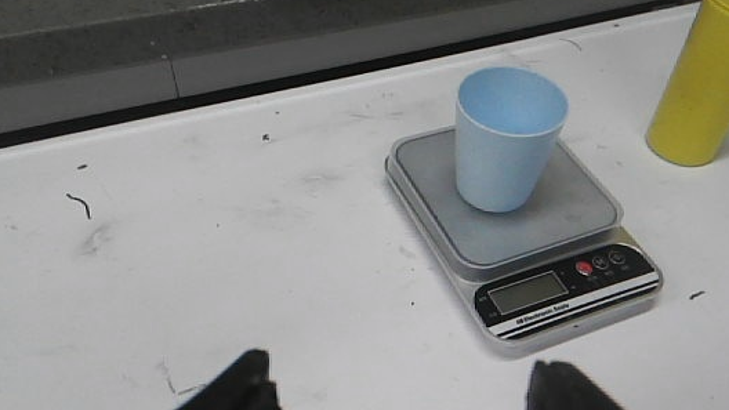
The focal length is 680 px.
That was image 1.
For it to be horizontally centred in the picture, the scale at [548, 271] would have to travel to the left.
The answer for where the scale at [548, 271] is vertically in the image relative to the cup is down.
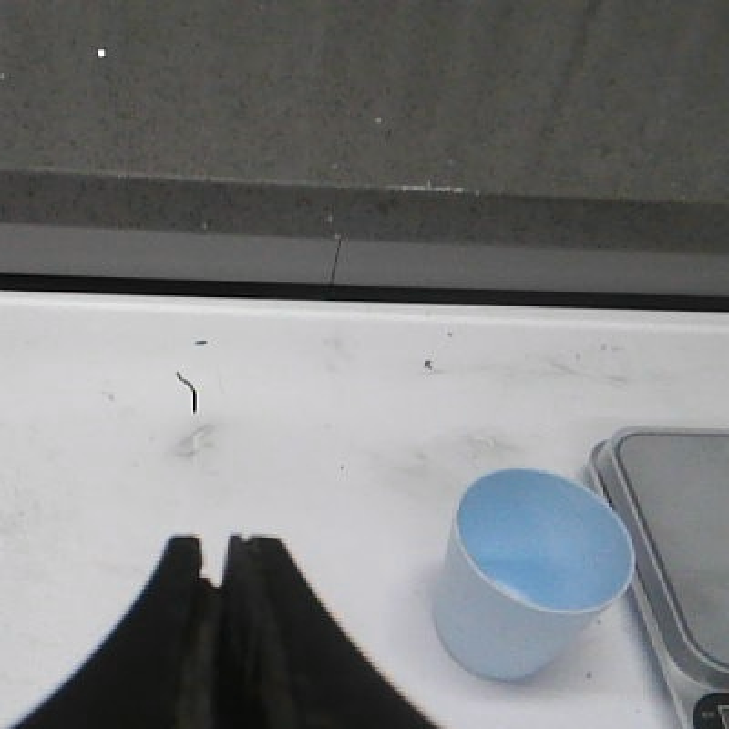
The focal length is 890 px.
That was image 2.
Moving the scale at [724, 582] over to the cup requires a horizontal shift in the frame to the left.
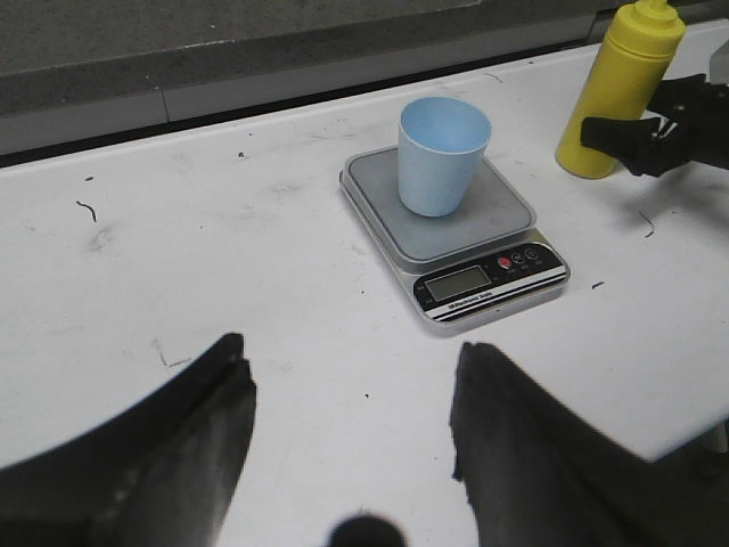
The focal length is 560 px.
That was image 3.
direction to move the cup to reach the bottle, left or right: right
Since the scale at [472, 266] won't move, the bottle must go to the left in the image to meet it.
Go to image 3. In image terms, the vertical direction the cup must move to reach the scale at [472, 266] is down.
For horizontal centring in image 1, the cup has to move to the left.
